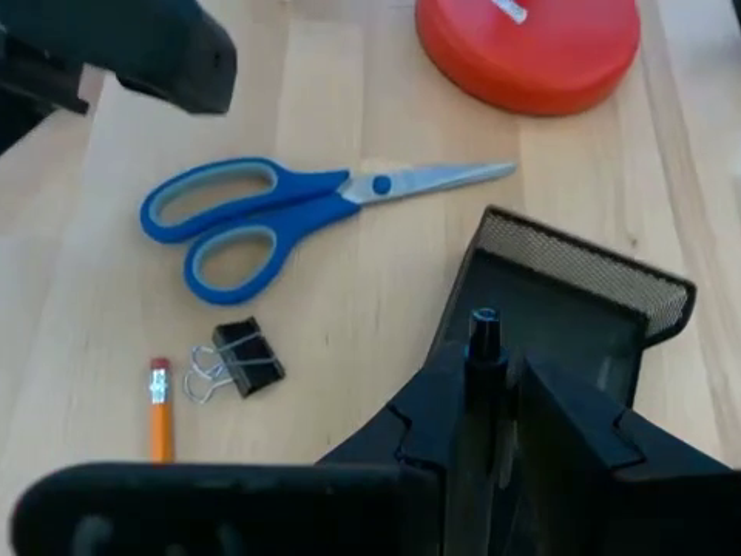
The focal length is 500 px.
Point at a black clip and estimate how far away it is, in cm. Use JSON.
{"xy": [246, 359], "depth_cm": 22.4}
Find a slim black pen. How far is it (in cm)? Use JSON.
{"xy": [482, 343], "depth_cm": 9.5}
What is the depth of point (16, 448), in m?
0.206
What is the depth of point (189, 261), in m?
0.234
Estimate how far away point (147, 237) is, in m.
0.247
